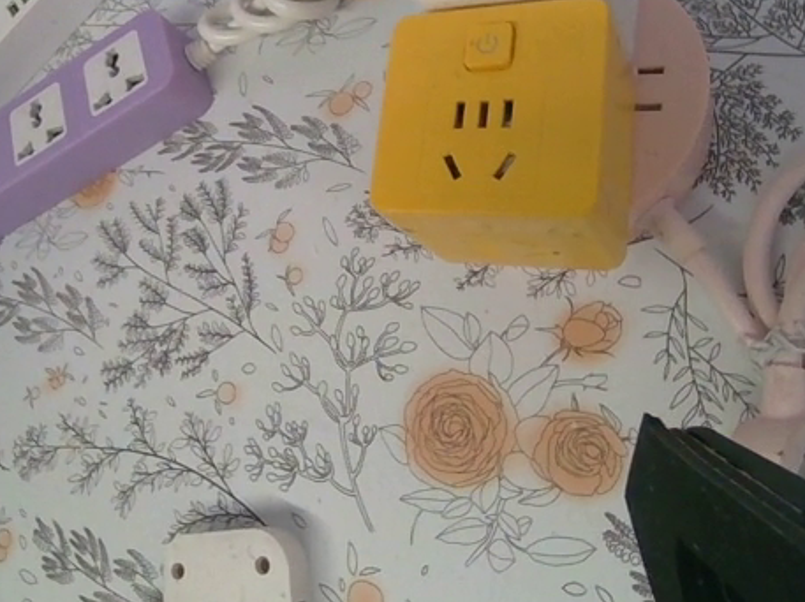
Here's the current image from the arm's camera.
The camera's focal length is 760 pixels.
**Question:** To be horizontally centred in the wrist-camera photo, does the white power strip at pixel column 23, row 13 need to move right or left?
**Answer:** Right.

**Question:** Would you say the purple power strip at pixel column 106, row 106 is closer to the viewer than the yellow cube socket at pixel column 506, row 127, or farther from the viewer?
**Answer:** Farther.

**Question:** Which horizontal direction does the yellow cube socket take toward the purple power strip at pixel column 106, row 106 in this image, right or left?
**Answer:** Left.

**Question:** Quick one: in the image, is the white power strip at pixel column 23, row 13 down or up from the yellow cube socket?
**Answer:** Up.

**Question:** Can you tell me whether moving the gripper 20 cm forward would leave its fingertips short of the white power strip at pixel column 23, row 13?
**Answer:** Yes.

